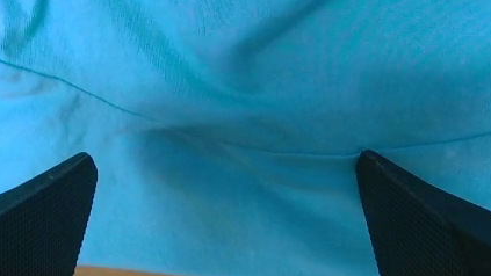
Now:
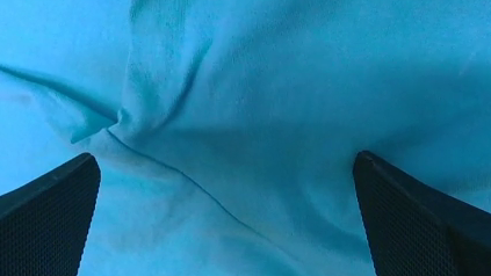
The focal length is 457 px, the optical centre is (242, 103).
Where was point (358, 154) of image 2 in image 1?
on the gripper
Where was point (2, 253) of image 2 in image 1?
on the gripper
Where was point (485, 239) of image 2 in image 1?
on the gripper
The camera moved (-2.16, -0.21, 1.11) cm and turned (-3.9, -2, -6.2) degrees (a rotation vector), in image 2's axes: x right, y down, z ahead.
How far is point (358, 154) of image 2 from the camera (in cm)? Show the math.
In image 1: it moves with the camera, so can't triangulate
Depth: about 14.8 cm
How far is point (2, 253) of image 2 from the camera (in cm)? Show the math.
In image 1: it moves with the camera, so can't triangulate
Depth: about 9.1 cm
